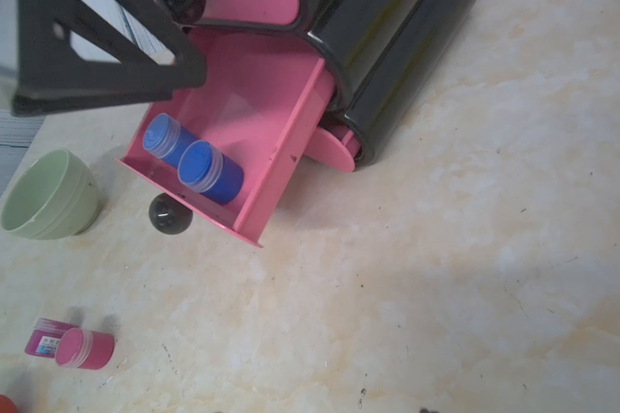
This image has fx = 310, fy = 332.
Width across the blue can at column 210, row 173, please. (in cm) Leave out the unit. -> 3.0
